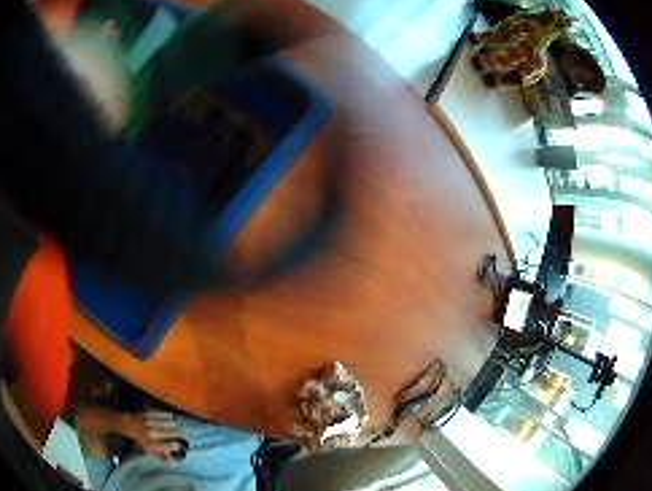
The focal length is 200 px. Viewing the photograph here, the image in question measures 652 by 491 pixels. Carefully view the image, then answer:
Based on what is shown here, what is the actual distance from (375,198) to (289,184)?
11.4 cm

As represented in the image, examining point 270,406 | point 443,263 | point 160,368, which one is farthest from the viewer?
point 443,263

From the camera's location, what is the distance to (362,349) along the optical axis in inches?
11.63

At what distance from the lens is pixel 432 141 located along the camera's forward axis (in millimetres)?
287

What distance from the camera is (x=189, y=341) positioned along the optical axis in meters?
0.201

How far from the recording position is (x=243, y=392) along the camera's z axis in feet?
0.776

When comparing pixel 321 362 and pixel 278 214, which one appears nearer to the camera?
pixel 278 214

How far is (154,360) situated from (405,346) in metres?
0.394

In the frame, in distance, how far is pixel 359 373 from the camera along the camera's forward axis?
0.999 feet

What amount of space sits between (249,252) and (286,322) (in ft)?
0.331

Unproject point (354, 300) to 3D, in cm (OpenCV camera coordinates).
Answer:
(3.9, 7.5, 27.3)

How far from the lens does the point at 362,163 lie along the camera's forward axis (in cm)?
24.6

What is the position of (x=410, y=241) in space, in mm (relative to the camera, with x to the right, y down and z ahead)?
(127, -6, 295)

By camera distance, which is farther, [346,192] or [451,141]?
[451,141]

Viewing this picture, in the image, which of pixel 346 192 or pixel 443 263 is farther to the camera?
pixel 443 263

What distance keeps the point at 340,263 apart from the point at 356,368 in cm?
18.4

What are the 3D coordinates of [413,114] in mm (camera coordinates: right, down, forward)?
(140, -198, 267)

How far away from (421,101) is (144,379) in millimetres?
597

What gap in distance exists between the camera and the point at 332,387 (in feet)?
0.784

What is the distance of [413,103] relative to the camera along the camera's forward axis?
26.5 centimetres

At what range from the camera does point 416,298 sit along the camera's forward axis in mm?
320

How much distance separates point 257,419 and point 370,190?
1.277 feet

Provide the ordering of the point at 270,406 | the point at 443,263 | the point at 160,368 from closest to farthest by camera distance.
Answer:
1. the point at 160,368
2. the point at 270,406
3. the point at 443,263
